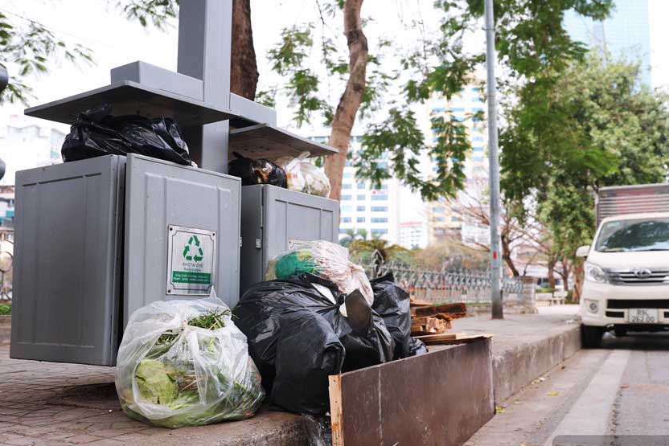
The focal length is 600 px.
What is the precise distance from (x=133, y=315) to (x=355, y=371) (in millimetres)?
994

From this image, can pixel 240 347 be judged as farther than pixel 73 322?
No

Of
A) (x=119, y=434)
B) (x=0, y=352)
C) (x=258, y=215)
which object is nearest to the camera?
(x=119, y=434)

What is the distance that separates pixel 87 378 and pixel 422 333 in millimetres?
2173

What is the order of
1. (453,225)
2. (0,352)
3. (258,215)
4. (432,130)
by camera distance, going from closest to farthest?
(258,215) < (0,352) < (432,130) < (453,225)

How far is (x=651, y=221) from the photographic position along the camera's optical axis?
9.27 meters

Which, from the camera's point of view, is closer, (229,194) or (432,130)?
(229,194)

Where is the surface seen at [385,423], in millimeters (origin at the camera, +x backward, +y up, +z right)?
(-2558, -869, 221)

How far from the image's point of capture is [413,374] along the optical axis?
2.92 meters

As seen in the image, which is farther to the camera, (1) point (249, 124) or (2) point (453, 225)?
(2) point (453, 225)

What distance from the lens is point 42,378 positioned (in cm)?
401

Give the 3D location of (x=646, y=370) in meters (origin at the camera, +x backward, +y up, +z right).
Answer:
(-6.45, -1.67, 3.51)

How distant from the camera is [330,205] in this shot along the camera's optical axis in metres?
4.22

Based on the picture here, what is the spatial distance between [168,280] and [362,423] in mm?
1290

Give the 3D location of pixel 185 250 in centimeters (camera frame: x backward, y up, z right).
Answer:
(-316, -14, -75)

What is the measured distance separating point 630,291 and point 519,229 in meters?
21.4

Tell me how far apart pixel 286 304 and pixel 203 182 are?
878mm

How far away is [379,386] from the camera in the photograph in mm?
2537

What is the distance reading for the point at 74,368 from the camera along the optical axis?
4.58 meters

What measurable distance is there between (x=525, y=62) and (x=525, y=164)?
2.59 meters

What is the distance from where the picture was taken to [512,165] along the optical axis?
1183 cm

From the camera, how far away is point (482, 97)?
14047 millimetres

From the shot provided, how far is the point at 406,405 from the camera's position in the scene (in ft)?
9.21
